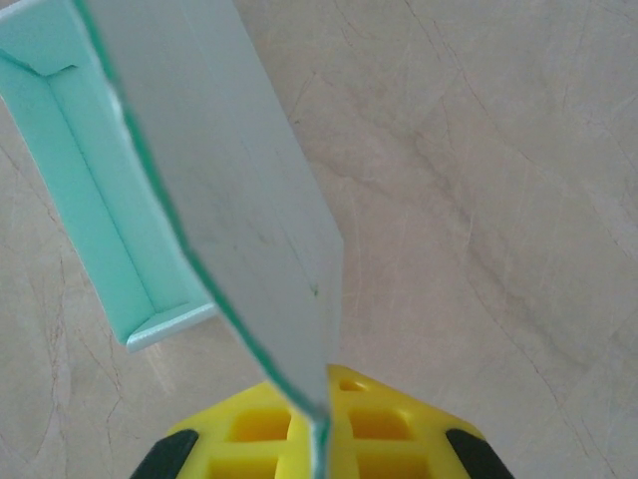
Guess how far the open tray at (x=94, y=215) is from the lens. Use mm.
193 millimeters
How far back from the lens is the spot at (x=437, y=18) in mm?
202 millimeters
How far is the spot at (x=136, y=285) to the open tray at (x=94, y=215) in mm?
41 millimeters
